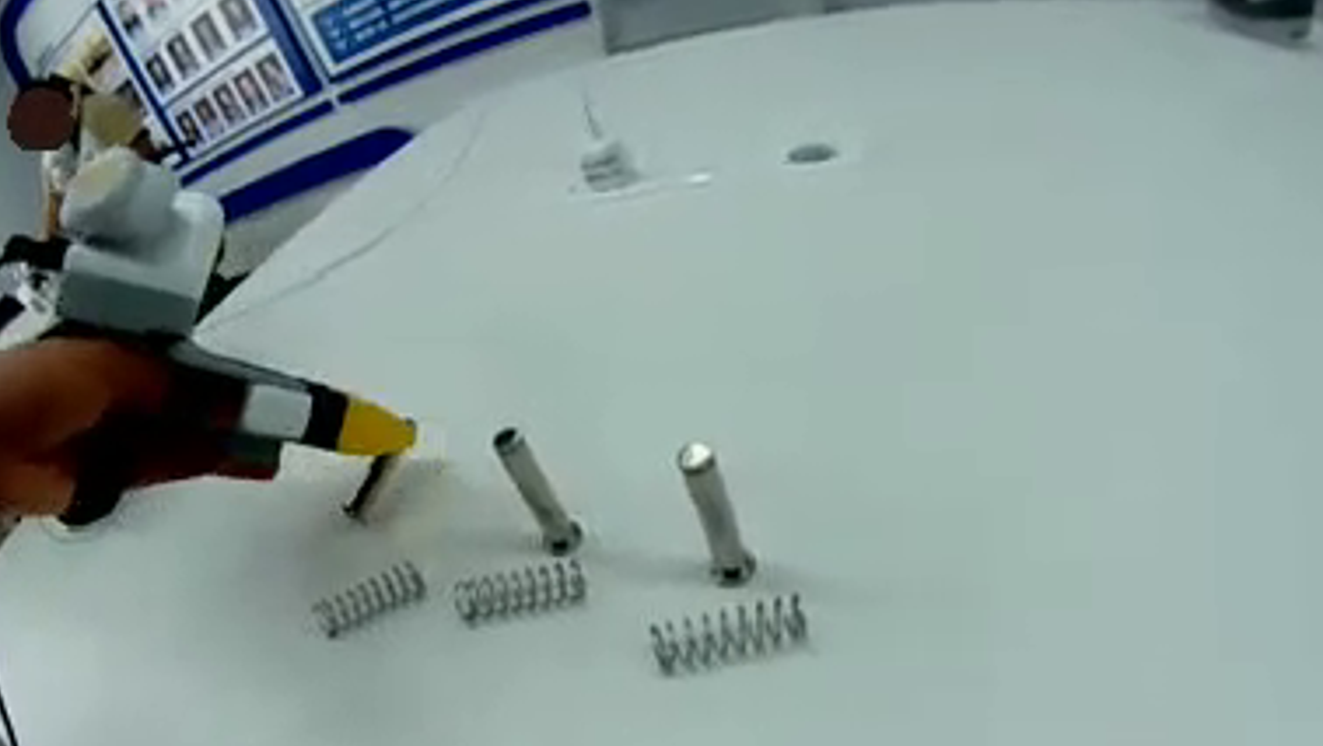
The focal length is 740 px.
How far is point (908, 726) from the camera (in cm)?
19.2
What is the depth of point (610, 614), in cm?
26.9
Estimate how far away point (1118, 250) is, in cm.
30.0
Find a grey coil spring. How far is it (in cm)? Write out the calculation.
Position in the image: (743, 632)
Opposite edges: (652, 653), (802, 617)
Span in pixels = sqrt((802 - 652)**2 + (653 - 617)**2) = 154 px
True span ~ 5.2 cm
Depth = focal length * true span / span in pixels = 740 * 5.2 / 154 = 25.0 cm
